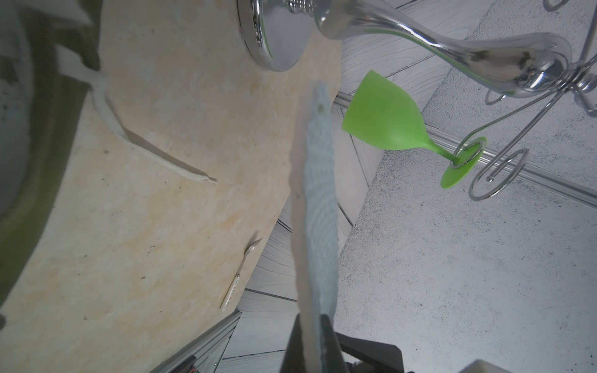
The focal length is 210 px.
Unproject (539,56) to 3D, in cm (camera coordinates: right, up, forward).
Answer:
(20.1, 10.2, 17.5)

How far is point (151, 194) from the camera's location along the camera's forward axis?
0.216m

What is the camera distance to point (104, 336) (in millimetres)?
234

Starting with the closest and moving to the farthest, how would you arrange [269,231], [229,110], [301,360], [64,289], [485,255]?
[301,360], [64,289], [229,110], [269,231], [485,255]

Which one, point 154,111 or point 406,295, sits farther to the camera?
point 406,295

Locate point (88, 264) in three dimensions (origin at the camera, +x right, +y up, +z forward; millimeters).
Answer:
(-182, -63, 185)

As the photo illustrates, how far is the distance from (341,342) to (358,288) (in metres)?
0.745

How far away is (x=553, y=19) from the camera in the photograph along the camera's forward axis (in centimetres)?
47.4

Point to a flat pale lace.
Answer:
(112, 122)

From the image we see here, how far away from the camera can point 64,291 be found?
17.5 cm

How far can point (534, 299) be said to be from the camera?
0.668m

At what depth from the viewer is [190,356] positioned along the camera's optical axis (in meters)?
0.433

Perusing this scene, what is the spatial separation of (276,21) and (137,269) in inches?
11.95

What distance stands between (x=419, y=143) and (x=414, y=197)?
577 millimetres

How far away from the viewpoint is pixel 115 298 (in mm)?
227

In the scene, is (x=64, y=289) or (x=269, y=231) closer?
(x=64, y=289)

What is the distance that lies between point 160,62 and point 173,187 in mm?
117

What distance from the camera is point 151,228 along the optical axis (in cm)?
23.4
